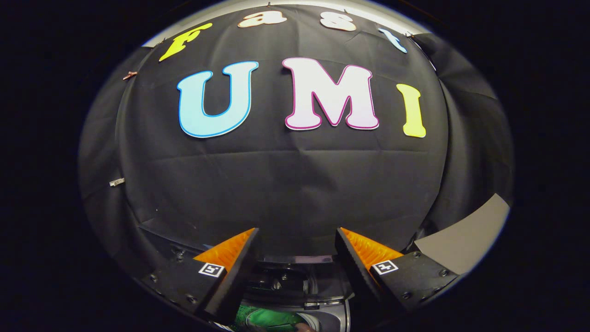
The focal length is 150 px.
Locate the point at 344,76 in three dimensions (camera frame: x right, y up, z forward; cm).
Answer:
(16.3, 39.4, 41.8)

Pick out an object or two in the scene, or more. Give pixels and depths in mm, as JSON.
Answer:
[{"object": "black cloth wall", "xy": [286, 184], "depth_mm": 503}]

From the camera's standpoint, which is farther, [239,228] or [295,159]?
[239,228]

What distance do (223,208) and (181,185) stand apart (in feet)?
0.678

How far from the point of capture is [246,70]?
0.376 m

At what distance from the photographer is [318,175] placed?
0.506 meters

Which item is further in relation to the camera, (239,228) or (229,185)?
(239,228)

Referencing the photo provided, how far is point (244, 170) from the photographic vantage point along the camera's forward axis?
0.476m

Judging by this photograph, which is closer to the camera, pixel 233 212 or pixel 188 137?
pixel 188 137

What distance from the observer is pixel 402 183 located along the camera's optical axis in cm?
55.3

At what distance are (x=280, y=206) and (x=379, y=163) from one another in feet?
1.367

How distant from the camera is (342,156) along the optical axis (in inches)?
19.56

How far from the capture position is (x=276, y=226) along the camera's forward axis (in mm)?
543

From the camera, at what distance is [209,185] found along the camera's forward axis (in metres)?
0.473

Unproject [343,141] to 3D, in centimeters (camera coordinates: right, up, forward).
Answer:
(15.0, 11.8, 48.4)

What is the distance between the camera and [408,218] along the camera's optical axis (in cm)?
61.4

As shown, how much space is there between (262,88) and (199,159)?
34.8 cm

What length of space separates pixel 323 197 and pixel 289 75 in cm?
50.3
